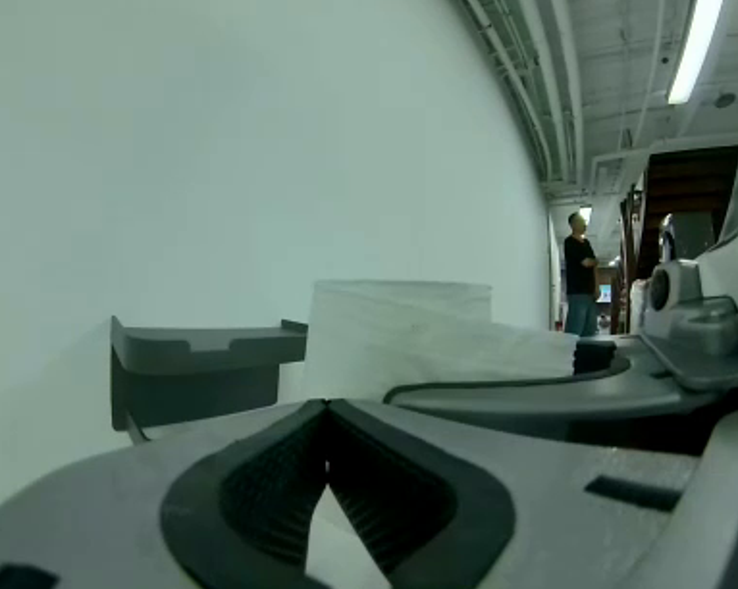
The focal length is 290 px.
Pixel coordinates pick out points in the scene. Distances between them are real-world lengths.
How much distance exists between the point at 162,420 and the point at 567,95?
9.007ft

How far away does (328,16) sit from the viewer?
0.347 metres

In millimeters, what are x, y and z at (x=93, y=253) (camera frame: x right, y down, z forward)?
(-204, -26, 158)

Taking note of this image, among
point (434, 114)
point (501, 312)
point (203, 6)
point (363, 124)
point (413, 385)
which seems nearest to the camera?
point (413, 385)

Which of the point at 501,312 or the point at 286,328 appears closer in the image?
the point at 286,328

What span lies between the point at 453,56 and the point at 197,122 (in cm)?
107.7

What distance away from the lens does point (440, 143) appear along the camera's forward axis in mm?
676

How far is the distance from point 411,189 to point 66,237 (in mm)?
531

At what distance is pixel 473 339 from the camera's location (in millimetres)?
104

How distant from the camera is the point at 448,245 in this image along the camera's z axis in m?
0.696

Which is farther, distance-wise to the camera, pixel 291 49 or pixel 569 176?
pixel 569 176

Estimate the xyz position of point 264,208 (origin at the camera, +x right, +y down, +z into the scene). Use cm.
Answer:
(-10.9, -9.1, 28.4)

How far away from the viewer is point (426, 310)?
10.6 cm

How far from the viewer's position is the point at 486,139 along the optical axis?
1.098 m

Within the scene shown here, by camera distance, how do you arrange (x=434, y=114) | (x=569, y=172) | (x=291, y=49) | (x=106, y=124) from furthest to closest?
(x=569, y=172) → (x=434, y=114) → (x=291, y=49) → (x=106, y=124)

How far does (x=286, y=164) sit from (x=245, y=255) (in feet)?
0.394

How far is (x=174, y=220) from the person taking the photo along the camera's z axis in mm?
208

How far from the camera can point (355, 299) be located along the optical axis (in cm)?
11.1

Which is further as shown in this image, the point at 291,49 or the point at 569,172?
the point at 569,172

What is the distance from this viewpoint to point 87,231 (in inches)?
6.00

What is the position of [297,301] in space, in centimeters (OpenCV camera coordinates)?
(-8.2, 0.9, 32.8)

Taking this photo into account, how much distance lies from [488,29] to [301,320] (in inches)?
70.68

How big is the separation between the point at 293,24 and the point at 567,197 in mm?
4527
